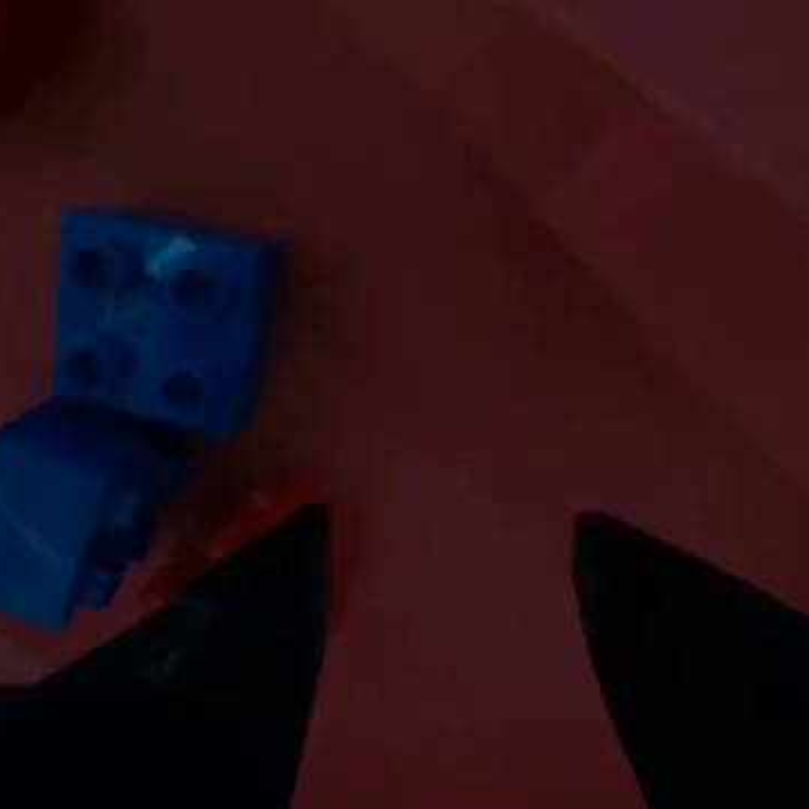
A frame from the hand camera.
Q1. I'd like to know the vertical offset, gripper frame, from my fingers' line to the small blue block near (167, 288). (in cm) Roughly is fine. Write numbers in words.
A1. up three centimetres

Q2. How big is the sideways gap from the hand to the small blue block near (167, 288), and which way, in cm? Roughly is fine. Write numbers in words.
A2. left five centimetres

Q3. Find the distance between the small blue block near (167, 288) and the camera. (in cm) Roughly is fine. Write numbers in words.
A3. eleven centimetres

